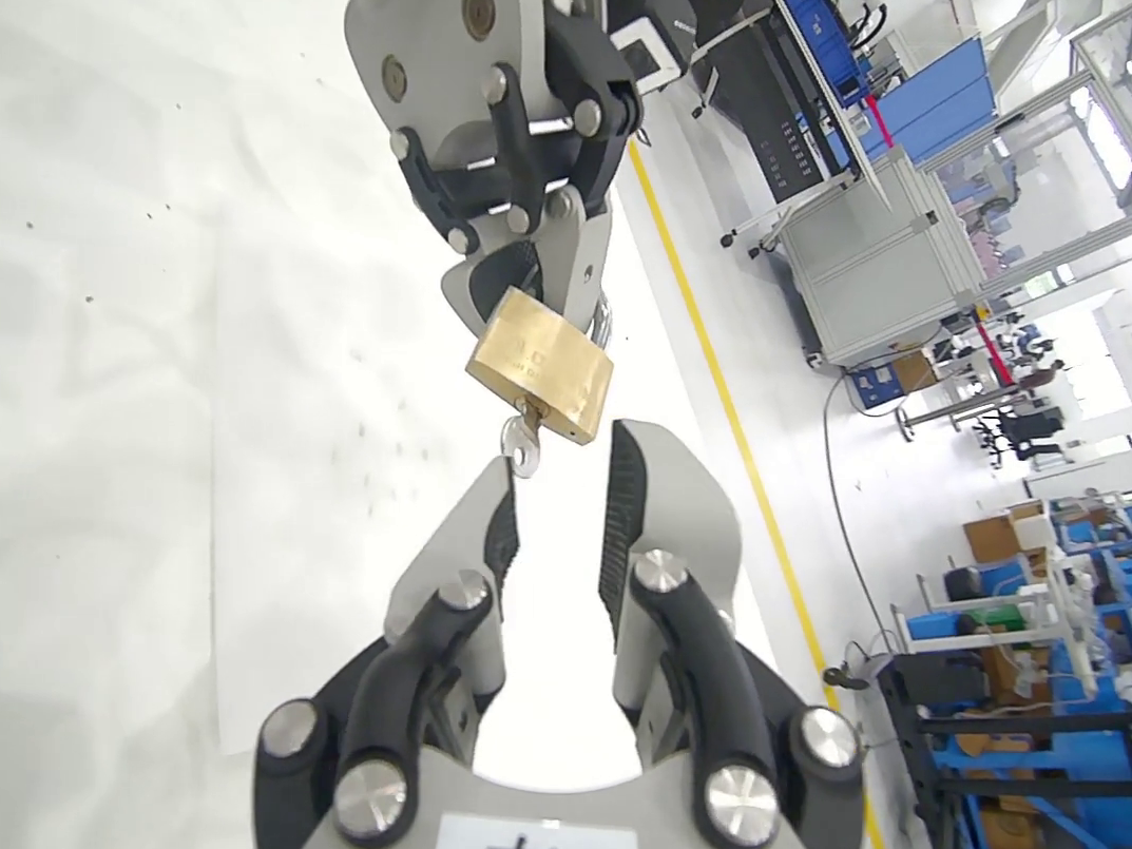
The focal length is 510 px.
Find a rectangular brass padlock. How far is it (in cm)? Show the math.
Position in the image: (530, 353)
Opposite edges: (486, 328), (604, 403)
Size in the image = √((604 − 486)² + (403 − 328)²) = 140 px
Physical size ≈ 4.1 cm
Distance = focal length × physical size ÷ size in the image = 510 × 4.1 ÷ 140 = 14.9 cm
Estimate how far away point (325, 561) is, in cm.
26.2
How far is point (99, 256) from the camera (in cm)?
23.8
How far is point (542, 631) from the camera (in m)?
0.330
